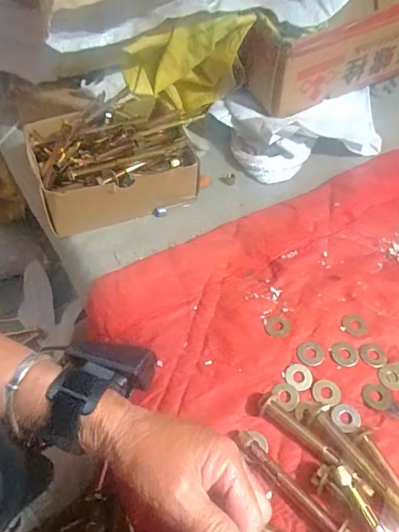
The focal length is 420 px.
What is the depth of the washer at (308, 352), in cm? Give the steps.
Opposite edges: (296, 354), (324, 354)
True size ≈ 2.6 cm
Apparent size = 324 - 296 = 28 px
Distance = focal length × true size / apparent size = 420 × 2.6 / 28 = 39.0 cm
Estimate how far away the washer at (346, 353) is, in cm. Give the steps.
Opposite edges: (330, 354), (358, 354)
True size ≈ 2.6 cm
Apparent size = 358 - 330 = 28 px
Distance = focal length × true size / apparent size = 420 × 2.6 / 28 = 39.0 cm
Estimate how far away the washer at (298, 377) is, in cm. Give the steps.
Opposite edges: (284, 377), (312, 377)
True size ≈ 2.6 cm
Apparent size = 312 - 284 = 28 px
Distance = focal length × true size / apparent size = 420 × 2.6 / 28 = 39.0 cm
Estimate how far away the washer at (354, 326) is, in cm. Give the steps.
Opposite edges: (341, 325), (366, 325)
True size ≈ 2.5 cm
Apparent size = 366 - 341 = 25 px
Distance = focal length × true size / apparent size = 420 × 2.5 / 25 = 42.0 cm
